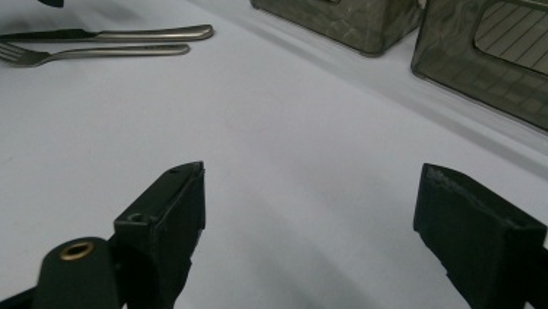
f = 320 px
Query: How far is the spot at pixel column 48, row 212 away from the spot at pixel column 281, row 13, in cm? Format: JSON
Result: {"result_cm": 22.8}
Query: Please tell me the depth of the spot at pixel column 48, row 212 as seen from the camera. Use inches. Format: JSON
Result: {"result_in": 6.9}
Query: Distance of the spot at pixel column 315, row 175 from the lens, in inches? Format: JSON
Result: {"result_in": 6.6}
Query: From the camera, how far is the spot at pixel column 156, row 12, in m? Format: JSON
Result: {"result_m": 0.322}
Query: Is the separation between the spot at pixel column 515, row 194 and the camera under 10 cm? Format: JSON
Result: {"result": false}
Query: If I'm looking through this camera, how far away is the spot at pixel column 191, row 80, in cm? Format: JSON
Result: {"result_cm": 23.9}
